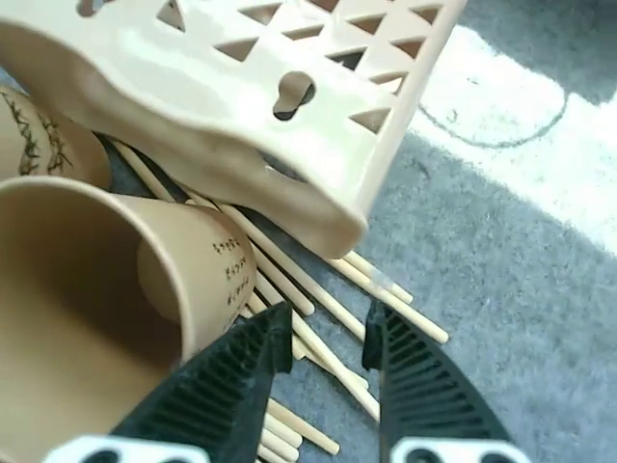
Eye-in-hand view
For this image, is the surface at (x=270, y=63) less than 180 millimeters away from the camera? yes
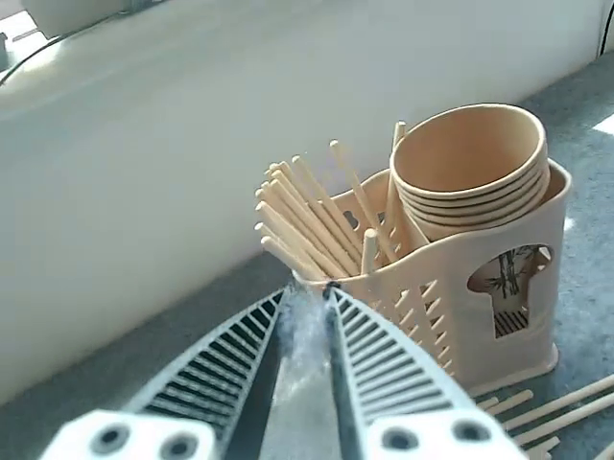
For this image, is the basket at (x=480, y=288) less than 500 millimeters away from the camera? yes
